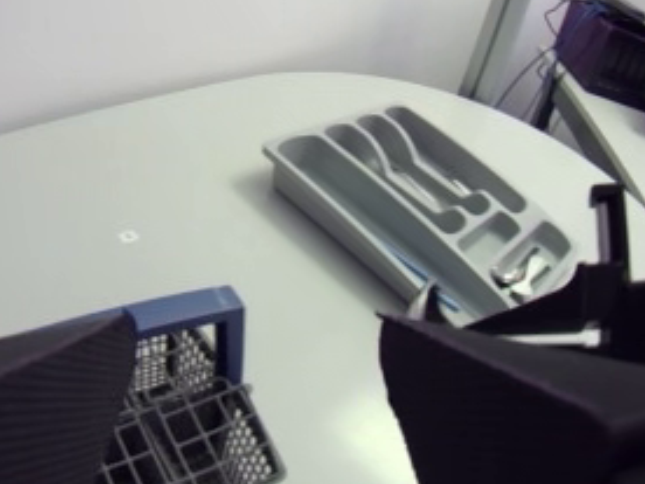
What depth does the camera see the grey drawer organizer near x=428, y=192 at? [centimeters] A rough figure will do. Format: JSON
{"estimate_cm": 73}
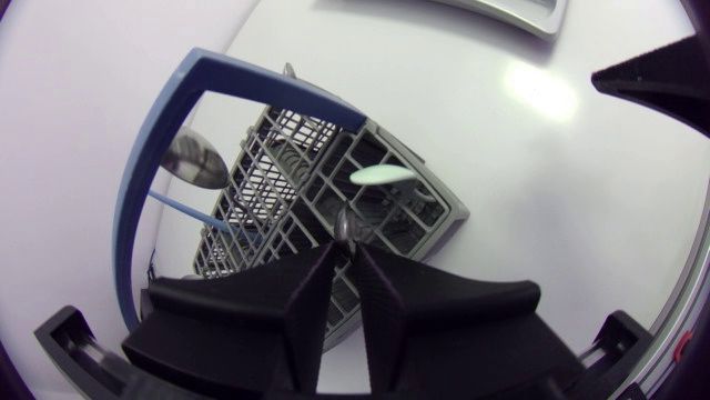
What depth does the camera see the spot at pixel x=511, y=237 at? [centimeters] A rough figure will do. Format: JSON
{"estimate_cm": 17}
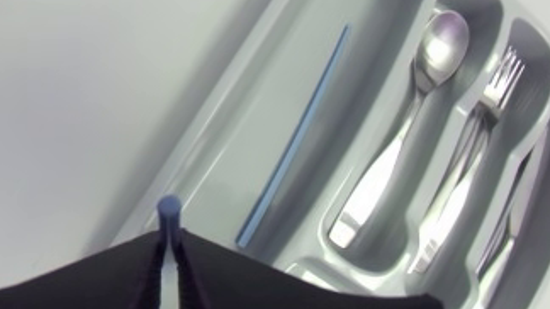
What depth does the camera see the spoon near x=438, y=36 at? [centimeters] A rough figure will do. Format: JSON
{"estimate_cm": 26}
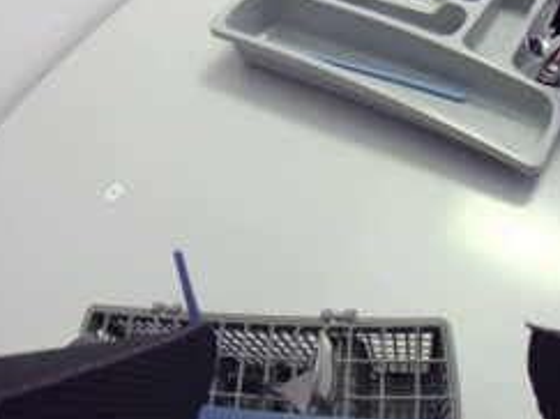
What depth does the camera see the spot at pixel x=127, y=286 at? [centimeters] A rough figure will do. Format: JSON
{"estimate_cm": 45}
